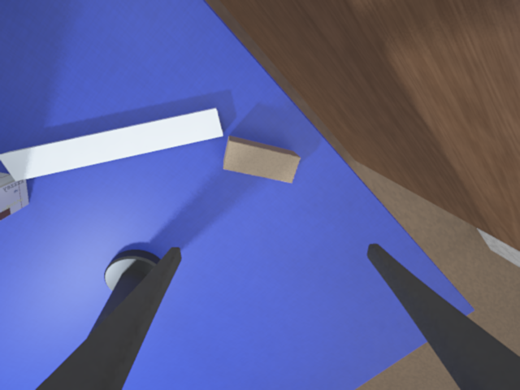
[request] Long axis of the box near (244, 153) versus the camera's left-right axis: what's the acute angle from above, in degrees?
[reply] Approx. 15 deg.
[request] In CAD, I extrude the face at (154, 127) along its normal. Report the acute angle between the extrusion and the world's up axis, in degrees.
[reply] Approx. 0 deg.
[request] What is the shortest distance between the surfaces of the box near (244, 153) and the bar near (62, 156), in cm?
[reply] Approx. 0.8cm.
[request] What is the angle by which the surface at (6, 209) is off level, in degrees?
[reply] Approx. 90 deg.
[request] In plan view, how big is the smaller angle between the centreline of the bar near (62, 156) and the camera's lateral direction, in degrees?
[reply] Approx. 11 deg.
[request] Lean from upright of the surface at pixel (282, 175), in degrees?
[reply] Approx. 90 deg.
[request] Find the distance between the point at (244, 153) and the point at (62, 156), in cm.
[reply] Approx. 22.2cm.
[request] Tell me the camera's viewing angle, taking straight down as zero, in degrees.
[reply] Approx. 26 deg.
